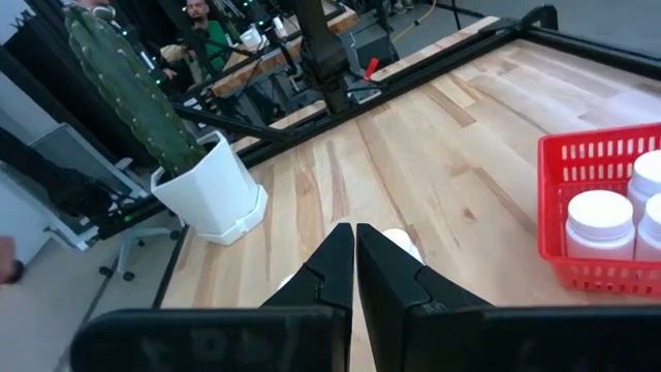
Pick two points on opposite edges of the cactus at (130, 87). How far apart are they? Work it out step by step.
Real span ≈ 6.3 cm
Edges: (109, 103), (149, 74)
Span in pixels = √((149 − 109)² + (103 − 74)²) = 49 px
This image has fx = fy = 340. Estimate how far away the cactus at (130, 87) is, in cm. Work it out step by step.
Depth = focal length × real span / span in pixels = 340 × 6.3 / 49 = 43.7 cm
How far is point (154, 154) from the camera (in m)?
0.483
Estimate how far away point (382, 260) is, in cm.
7.9
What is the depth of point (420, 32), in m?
3.400
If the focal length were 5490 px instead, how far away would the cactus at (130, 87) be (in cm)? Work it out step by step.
Depth = focal length × real span / span in pixels = 5490 × 6.3 / 49 = 705.9 cm
